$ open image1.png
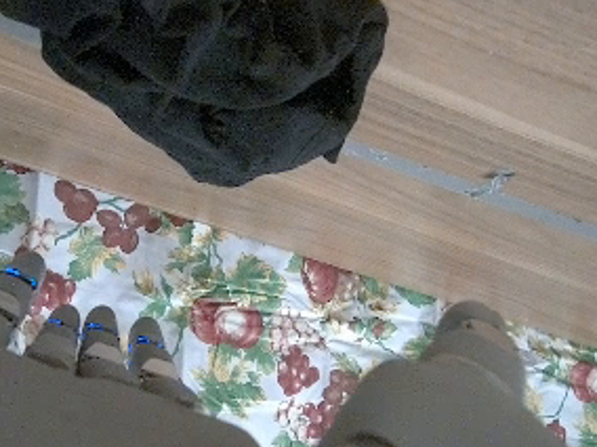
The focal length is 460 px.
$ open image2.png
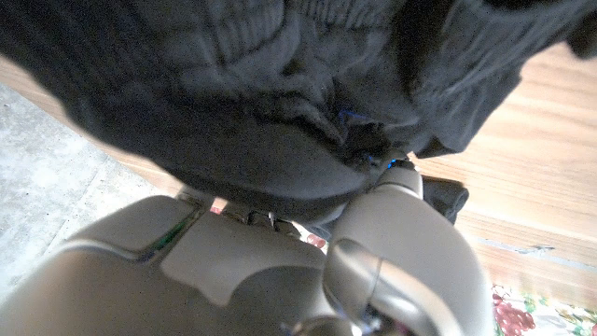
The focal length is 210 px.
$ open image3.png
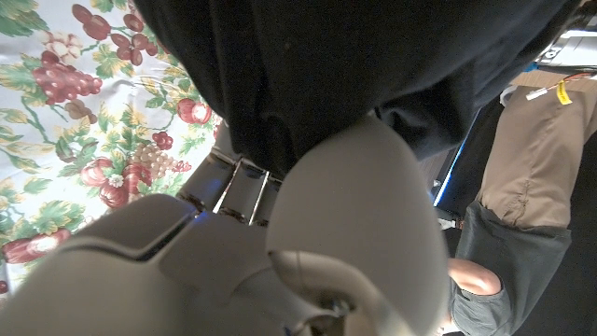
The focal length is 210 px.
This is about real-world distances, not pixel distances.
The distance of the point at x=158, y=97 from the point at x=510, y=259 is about 143 centimetres.
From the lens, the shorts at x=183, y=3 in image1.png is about 20 centimetres away.
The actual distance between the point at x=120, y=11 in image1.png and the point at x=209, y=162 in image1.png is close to 11 centimetres.
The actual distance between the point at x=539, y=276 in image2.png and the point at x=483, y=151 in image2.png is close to 40 centimetres.
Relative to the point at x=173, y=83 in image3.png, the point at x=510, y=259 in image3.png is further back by 41 centimetres.
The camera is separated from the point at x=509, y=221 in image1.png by 45 centimetres.
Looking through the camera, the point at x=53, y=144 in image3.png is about 39 centimetres away.
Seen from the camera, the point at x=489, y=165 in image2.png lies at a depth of 15 centimetres.
